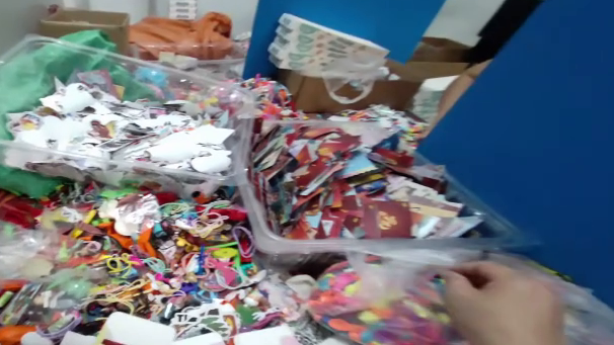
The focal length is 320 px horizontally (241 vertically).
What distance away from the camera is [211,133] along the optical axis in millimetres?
567

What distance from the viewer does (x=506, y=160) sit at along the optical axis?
0.841 meters

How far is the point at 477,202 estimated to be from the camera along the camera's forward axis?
0.598m

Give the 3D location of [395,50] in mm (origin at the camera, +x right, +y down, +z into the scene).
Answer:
(237, -505, 1350)

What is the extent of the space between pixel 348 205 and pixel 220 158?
0.708 feet

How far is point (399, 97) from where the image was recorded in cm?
127.0

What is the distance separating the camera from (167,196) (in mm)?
501

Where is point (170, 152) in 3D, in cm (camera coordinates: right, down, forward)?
(-20.5, -4.8, 48.1)

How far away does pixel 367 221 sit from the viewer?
527mm

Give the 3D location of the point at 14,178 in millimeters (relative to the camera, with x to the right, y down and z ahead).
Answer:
(-527, -6, 457)

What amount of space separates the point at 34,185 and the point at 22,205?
0.069 m

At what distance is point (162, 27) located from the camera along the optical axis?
1.506 m

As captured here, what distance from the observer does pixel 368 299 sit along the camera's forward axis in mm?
370

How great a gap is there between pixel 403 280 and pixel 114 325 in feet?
1.058

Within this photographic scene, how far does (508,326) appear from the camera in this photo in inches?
11.63
